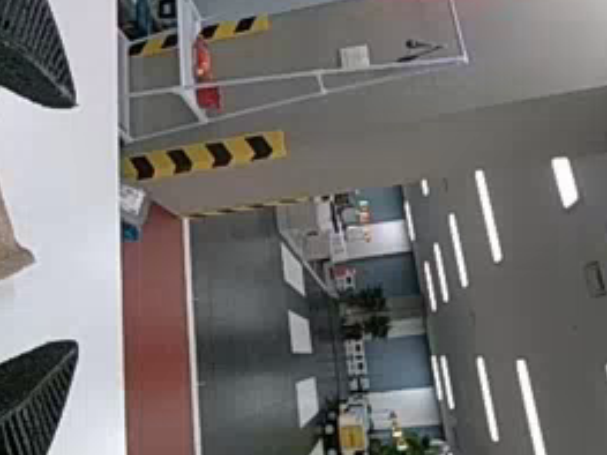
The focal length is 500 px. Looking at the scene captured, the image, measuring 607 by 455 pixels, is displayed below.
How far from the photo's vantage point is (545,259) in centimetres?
468.4

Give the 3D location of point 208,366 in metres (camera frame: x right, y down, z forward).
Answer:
(-0.623, 0.906, 3.256)

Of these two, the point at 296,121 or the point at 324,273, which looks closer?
the point at 296,121

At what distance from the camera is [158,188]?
2492mm

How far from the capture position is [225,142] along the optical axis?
224.3cm

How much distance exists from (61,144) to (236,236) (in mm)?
4010

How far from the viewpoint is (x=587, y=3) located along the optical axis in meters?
2.147

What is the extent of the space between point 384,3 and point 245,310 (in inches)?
114.58

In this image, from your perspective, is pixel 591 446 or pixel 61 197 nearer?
pixel 61 197

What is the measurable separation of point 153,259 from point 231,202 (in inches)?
21.11

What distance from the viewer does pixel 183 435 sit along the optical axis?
2678 mm

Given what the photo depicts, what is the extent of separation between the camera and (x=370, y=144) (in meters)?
2.299

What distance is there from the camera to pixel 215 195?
106.04 inches

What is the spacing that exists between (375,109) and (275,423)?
3671mm

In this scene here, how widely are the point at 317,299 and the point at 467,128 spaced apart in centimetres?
807.9

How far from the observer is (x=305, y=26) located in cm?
234.0

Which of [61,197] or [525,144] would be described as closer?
[61,197]

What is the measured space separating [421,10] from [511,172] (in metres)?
3.456

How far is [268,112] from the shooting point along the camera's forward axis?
2243 millimetres

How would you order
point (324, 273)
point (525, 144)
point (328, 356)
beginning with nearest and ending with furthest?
1. point (525, 144)
2. point (328, 356)
3. point (324, 273)

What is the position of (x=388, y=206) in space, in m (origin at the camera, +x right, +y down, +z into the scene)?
(2.326, -0.577, 13.995)

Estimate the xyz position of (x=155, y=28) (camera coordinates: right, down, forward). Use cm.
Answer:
(-75.7, -101.6, 249.9)

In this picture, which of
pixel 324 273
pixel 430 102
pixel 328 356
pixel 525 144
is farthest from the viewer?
pixel 324 273
